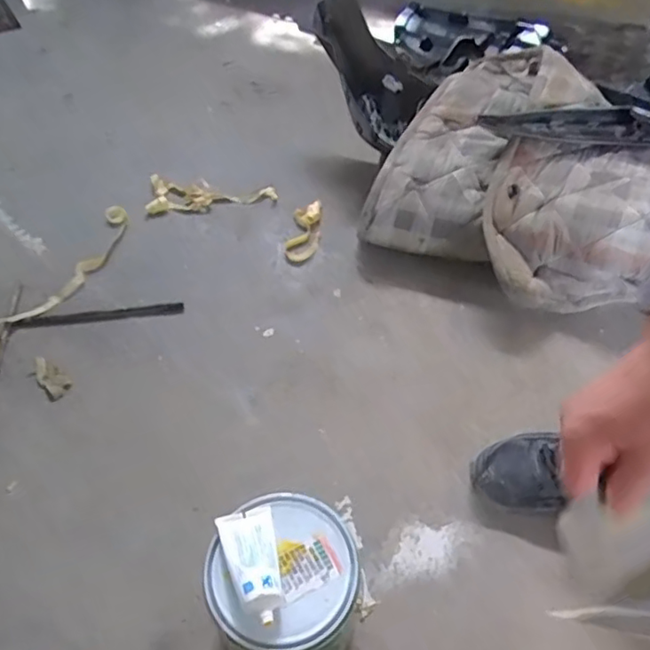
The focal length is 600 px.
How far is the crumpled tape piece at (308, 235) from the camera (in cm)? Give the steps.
Edges: (308, 204), (299, 264)
Real size ≈ 11.9 cm
Size in pixels = sqrt((308 - 299)^2 + (264 - 204)^2) = 61 px
Depth = focal length * real size / size in pixels = 600 * 11.9 / 61 = 117.0 cm
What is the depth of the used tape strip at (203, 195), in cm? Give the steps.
Edges: (145, 206), (277, 196)
Real size ≈ 27.5 cm
Size in pixels = sqrt((277 - 145)^2 + (206 - 196)^2) = 132 px
Depth = focal length * real size / size in pixels = 600 * 27.5 / 132 = 125.0 cm
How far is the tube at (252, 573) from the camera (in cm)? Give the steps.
Edges: (237, 512), (270, 624)
Real size ≈ 11.6 cm
Size in pixels = sqrt((270 - 237)^2 + (624 - 512)^2) = 117 px
Depth = focal length * real size / size in pixels = 600 * 11.6 / 117 = 59.5 cm
